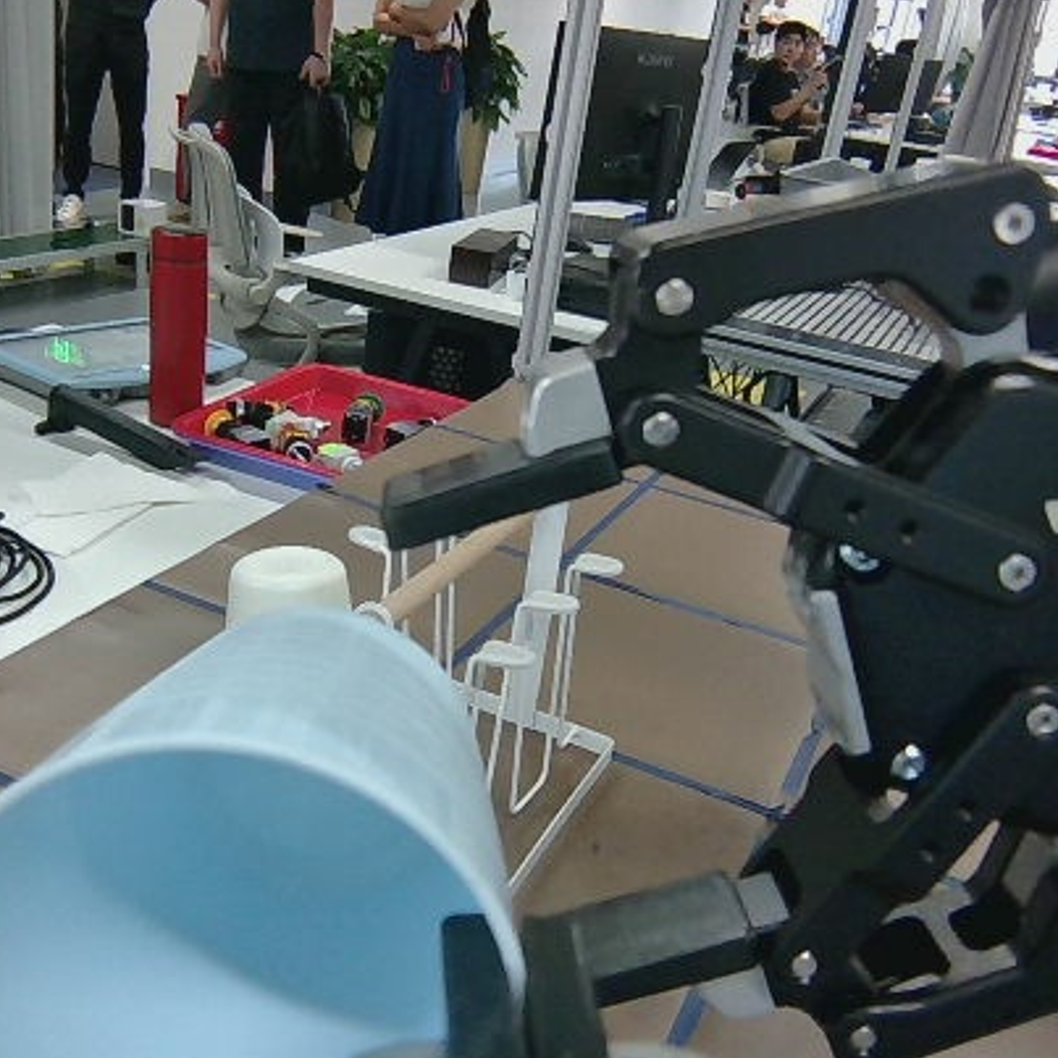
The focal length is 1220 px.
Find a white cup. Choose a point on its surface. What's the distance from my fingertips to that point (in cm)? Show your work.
Where the fingertips would meet: pixel (529, 993), depth ~ 16.0 cm
White cup: pixel (274, 578), depth ~ 59.3 cm
Ahead = object depth - fingertip depth = 59.3 - 16.0 = 43.3 cm
Right of the fingertips ~ -9.0 cm
Down from the fingertips ~ -4.7 cm
Distance = sqrt(ahead**2 + right**2 + down**2) = sqrt(43.3**2 + (-9.0)**2 + (-4.7)**2) = 44.5 cm
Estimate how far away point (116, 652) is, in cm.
81.8
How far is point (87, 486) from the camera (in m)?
1.23
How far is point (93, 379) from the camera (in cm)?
142.8
